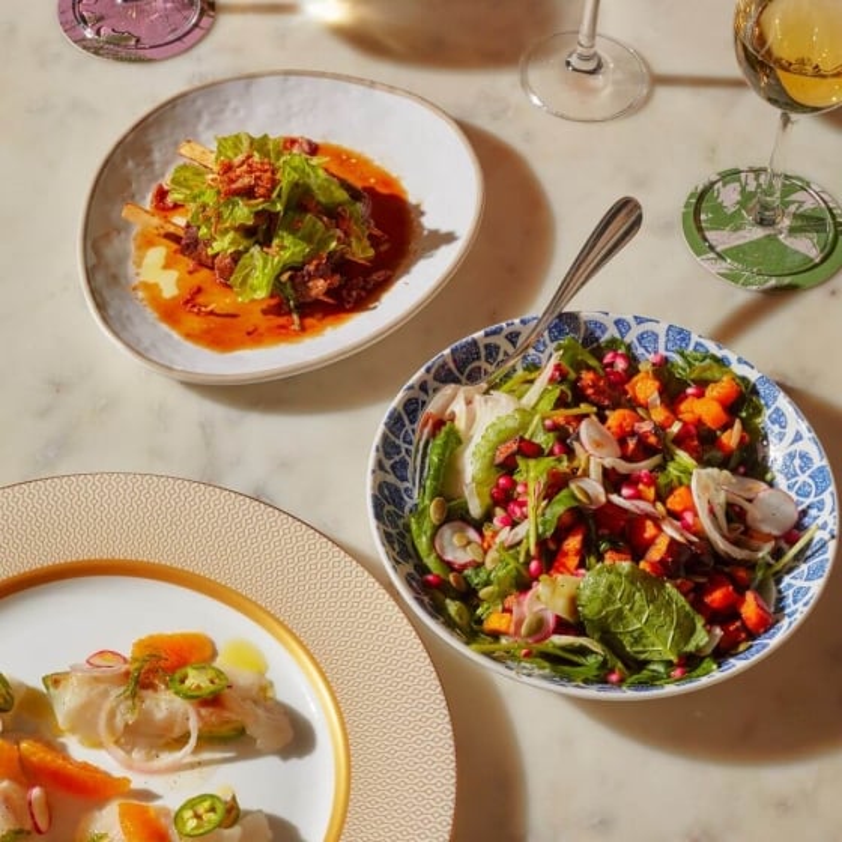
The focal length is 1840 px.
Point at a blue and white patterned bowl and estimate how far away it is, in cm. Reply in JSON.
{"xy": [644, 340], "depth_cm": 100.0}
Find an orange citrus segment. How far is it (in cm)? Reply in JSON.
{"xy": [68, 773], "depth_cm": 89.6}
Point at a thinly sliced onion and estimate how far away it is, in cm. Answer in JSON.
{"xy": [136, 758], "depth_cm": 90.4}
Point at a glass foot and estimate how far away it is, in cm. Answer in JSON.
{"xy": [584, 86], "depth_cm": 119.3}
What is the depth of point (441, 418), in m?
0.98
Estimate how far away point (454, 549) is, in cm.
94.9
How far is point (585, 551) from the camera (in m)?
0.94
